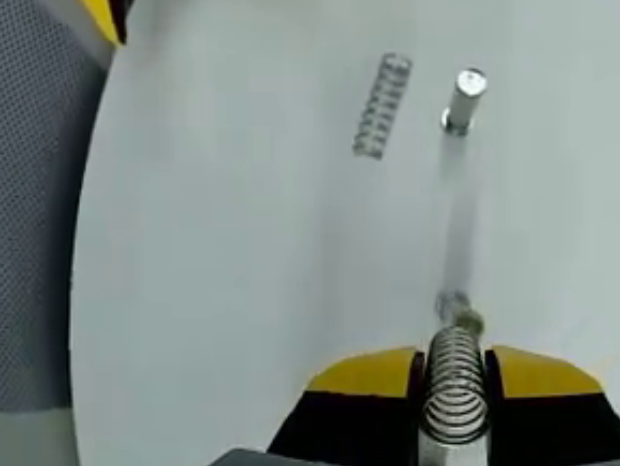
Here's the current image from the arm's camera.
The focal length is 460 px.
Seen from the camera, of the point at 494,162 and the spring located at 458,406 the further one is the point at 494,162.
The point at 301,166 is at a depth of 23 centimeters.
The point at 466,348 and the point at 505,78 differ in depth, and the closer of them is the point at 466,348.
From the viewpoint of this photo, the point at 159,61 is 25 centimeters away.
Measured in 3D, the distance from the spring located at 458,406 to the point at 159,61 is 24 centimeters.
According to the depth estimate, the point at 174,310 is 24 centimeters from the camera.
